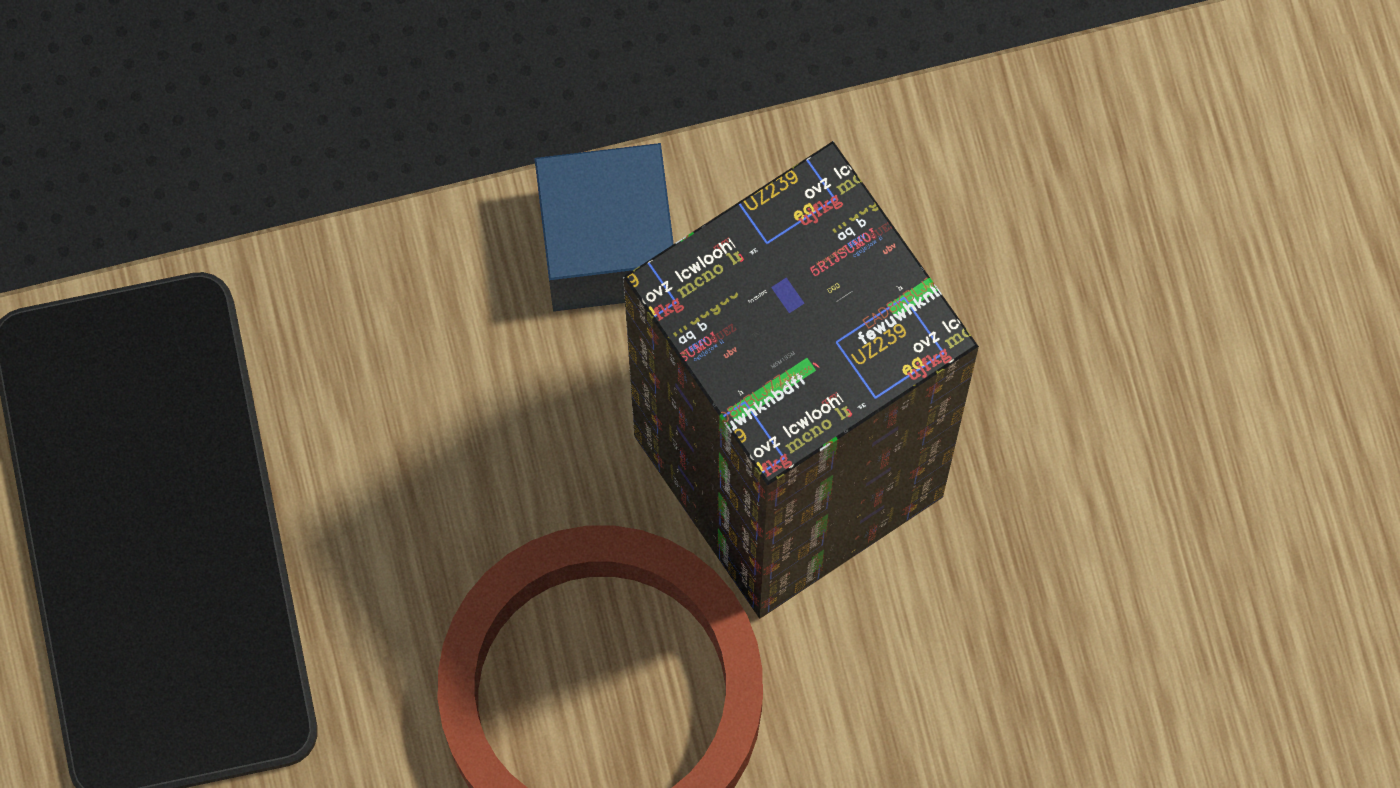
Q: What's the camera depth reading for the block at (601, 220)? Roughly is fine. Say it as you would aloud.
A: one hundred thirty-nine centimetres
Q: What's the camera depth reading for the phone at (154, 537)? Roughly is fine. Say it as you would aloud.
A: one hundred forty centimetres
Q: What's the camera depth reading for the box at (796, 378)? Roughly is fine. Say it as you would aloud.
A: one hundred twenty-two centimetres
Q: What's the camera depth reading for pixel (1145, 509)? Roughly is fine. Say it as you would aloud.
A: one hundred forty-one centimetres
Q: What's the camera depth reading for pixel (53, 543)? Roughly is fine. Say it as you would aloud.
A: one hundred forty centimetres
